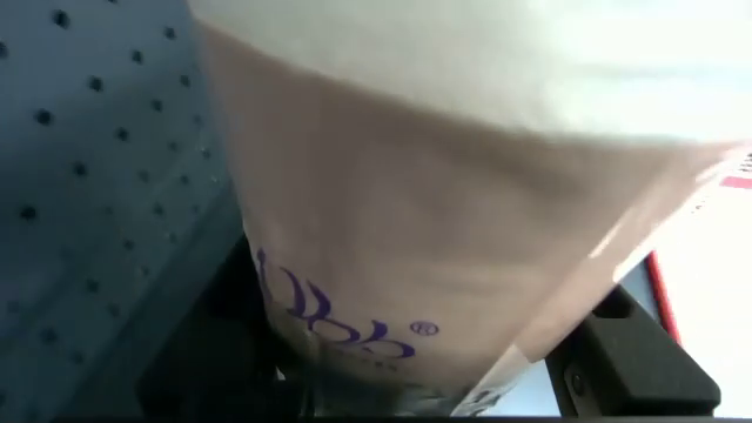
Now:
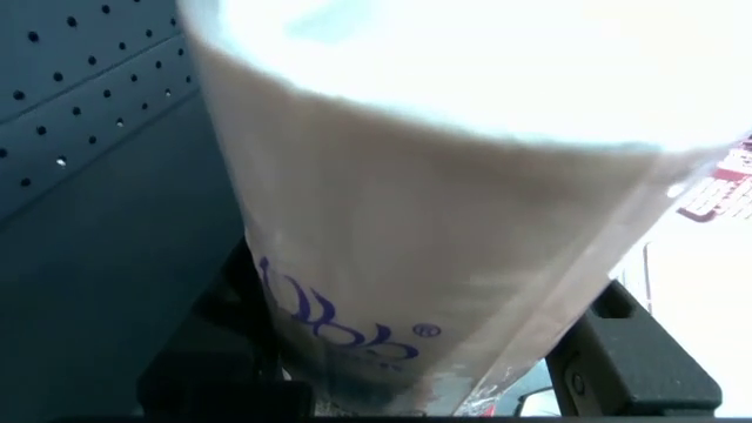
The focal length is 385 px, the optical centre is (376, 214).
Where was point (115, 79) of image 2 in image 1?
[71, 247]
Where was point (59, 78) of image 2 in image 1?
out of view
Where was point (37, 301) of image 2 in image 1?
out of view
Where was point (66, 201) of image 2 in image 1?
out of view
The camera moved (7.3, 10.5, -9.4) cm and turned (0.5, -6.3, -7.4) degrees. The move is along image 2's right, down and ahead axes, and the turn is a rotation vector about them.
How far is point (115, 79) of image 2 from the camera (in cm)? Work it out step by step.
Match in image 1: (71, 247)
Lens distortion: small
Corrected for the turn = (71, 247) rotated by (-0.5, 6.3, 7.4) degrees = (133, 214)
Parallax in y = 214 − 79 = 135 px
Pixels from centre = 214 − 214 = 0 px
Depth = (focal length × move down − pixels from centre × move ahead) / parallax = (385 × 10.5 − 0 × (-9.4)) / 135 = (4042.5 − 0) / 135 = 4042.5 / 135 = 29.9 cm
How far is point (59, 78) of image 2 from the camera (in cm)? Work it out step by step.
Match in image 1: out of view, so can't triangulate
Depth by eye ≈ 26.8 cm
